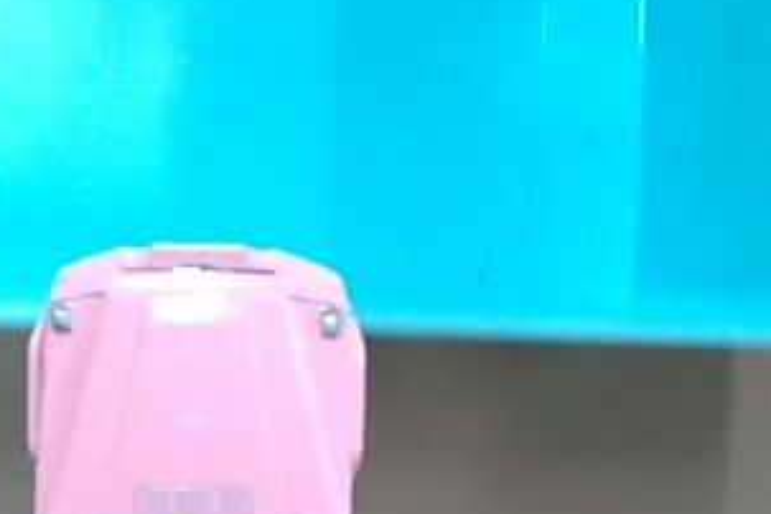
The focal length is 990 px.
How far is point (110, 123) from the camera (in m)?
0.310
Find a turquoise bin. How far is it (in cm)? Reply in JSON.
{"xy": [535, 52], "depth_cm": 33.3}
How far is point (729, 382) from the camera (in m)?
0.353
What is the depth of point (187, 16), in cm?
31.3
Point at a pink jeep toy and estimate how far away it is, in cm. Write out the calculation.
Pixel: (194, 370)
Endpoints: (29, 440), (362, 440)
Size in pixels = 362 - 29 = 333 px
Real size ≈ 5.1 cm
Depth = focal length · real size / size in pixels = 990 · 5.1 / 333 = 15.2 cm
